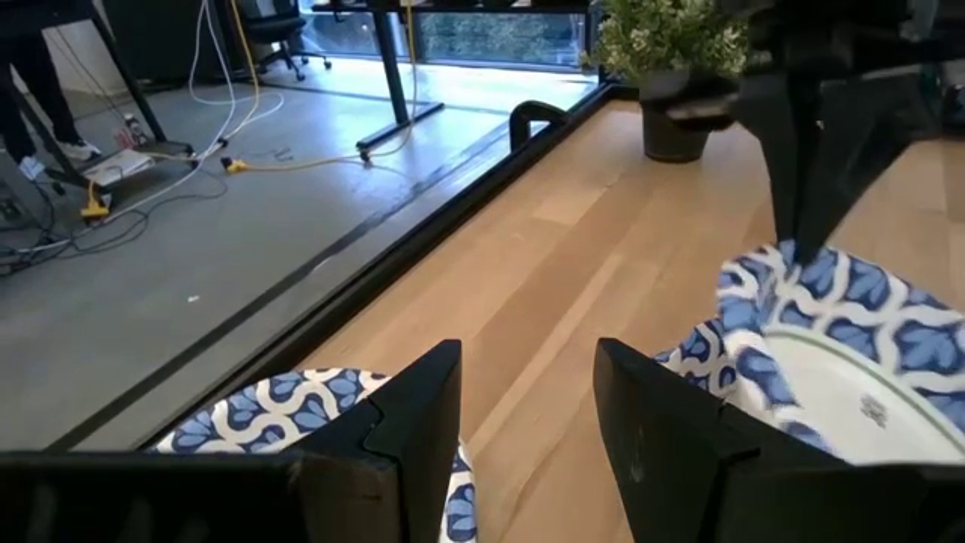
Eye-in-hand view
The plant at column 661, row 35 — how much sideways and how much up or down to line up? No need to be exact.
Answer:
You'd go 149 mm to the right and 111 mm up.
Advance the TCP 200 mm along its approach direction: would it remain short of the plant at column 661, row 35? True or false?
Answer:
true
